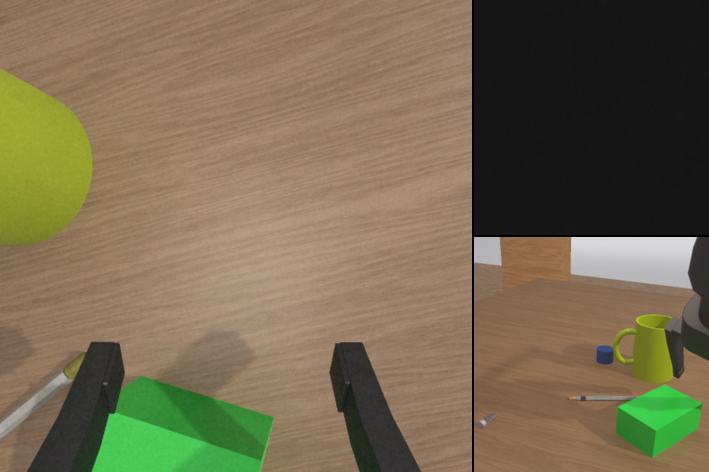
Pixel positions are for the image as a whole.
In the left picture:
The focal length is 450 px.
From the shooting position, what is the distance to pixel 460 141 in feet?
0.585

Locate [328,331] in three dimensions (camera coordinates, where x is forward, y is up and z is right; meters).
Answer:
(0.187, -0.040, 0.039)

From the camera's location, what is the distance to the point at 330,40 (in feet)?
0.622

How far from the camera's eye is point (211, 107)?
199 mm

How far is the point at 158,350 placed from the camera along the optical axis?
0.659 ft

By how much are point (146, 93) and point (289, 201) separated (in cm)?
8.2

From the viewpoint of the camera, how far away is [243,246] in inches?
7.66

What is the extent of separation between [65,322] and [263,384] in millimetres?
96

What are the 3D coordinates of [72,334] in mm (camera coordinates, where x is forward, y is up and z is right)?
(209, -45, -75)

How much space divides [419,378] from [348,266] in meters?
0.053

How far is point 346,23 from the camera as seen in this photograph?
0.188m

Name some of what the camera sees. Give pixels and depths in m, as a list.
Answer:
- pencil (15, 417): 0.207 m

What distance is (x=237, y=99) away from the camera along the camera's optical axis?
19.7 centimetres

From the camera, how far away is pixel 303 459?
18.7cm

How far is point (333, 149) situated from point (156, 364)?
0.121 meters
